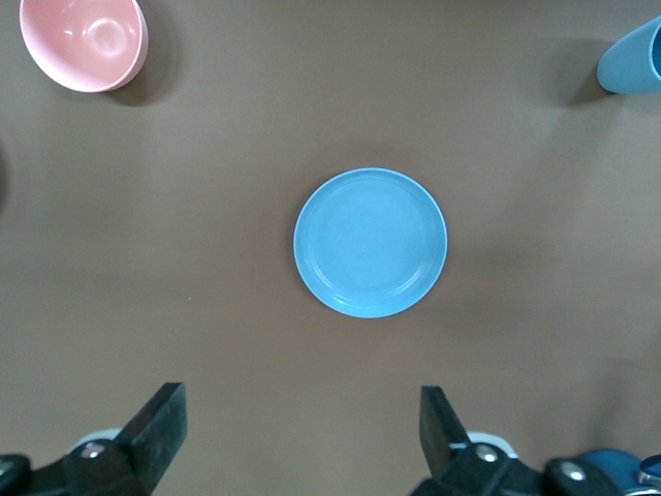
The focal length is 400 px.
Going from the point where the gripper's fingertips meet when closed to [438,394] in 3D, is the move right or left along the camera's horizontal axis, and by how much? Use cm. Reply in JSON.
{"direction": "right", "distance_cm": 4.7}

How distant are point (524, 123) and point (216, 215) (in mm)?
417

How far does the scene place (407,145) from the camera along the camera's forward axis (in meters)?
0.51

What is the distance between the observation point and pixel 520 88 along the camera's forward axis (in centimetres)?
49.4

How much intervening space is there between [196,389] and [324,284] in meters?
0.26

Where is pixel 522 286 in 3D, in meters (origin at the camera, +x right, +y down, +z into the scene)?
(0.261, 0.051, 0.550)

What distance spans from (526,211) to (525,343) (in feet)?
0.62

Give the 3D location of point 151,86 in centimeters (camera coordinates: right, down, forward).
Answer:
(-23.2, -20.9, 50.6)

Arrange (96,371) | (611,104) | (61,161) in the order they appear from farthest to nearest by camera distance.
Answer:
(96,371), (61,161), (611,104)

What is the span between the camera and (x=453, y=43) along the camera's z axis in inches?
19.10

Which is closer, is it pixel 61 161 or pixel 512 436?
pixel 61 161

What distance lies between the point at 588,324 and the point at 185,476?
0.66 m

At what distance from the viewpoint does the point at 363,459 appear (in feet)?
2.03

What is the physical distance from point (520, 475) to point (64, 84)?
58.4cm

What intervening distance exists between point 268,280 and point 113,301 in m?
0.23

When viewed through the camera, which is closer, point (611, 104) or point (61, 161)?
point (611, 104)

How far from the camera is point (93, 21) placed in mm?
487

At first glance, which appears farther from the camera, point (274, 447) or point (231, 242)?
point (274, 447)

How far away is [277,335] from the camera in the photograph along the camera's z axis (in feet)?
1.89

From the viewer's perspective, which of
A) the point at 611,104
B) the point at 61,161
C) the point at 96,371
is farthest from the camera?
the point at 96,371

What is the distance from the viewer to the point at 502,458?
102mm

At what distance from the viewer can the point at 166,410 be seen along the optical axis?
13.3 centimetres

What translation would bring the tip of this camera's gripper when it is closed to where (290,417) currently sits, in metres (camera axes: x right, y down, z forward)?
(-0.054, 0.196, 0.442)

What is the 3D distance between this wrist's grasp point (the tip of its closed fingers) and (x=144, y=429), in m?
0.07

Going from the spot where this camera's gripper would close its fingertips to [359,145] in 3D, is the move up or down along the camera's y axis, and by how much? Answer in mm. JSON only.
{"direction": "up", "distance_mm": 194}

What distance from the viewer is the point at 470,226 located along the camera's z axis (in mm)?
533

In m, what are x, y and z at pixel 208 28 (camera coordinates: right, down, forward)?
(-0.154, -0.273, 0.490)
